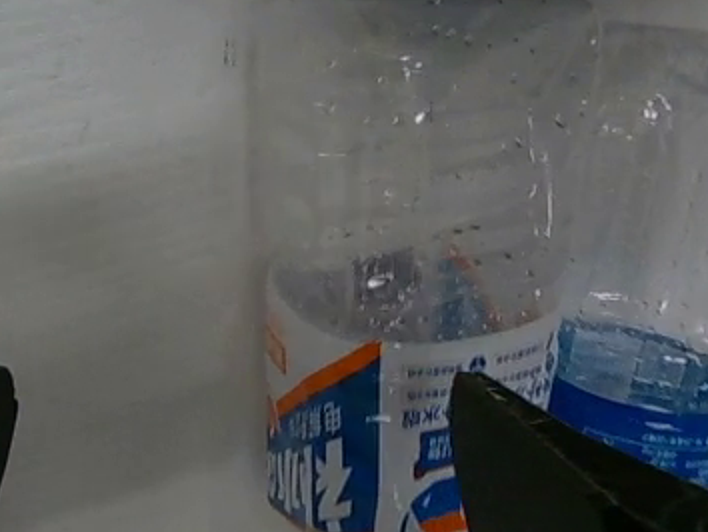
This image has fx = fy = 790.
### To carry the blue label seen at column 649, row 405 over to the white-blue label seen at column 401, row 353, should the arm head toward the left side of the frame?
Yes

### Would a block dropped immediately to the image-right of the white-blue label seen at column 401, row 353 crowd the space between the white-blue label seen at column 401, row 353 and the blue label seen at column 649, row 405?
Yes

